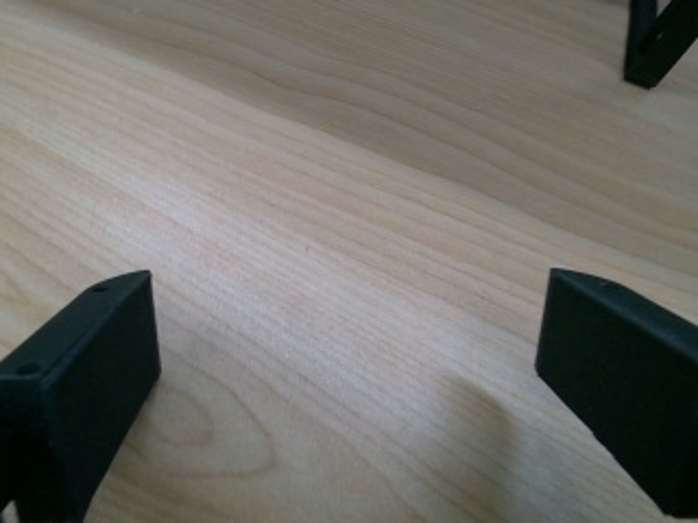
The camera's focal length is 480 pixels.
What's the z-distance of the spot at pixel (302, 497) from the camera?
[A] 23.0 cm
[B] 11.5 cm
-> [B] 11.5 cm
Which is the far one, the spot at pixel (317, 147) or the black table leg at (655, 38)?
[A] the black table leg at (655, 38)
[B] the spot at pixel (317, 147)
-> [A] the black table leg at (655, 38)
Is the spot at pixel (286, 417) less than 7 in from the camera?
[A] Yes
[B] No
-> [A] Yes
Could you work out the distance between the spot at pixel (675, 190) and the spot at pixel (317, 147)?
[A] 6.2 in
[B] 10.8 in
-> [A] 6.2 in
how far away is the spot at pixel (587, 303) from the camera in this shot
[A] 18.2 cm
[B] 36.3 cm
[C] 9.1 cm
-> [C] 9.1 cm
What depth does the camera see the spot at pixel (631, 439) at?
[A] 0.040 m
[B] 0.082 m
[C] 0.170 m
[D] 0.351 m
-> [B] 0.082 m
